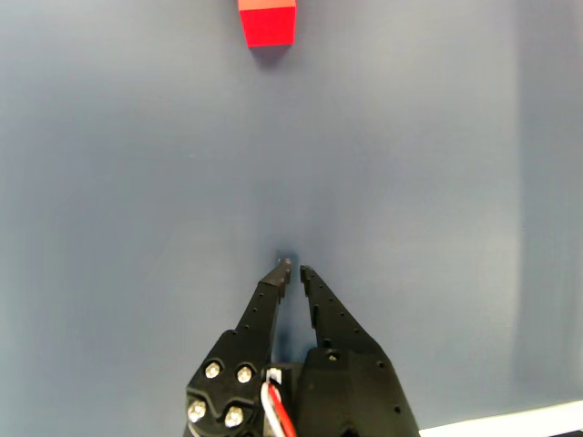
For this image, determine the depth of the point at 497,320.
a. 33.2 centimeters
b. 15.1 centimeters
b. 15.1 centimeters
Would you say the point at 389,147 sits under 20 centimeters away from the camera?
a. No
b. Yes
b. Yes
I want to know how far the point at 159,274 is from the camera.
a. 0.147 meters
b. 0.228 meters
a. 0.147 meters
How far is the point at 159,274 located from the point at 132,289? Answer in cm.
2.1 centimeters
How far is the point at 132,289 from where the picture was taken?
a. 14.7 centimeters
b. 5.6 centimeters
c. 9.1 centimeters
a. 14.7 centimeters
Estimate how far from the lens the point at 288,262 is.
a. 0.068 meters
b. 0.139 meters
b. 0.139 meters
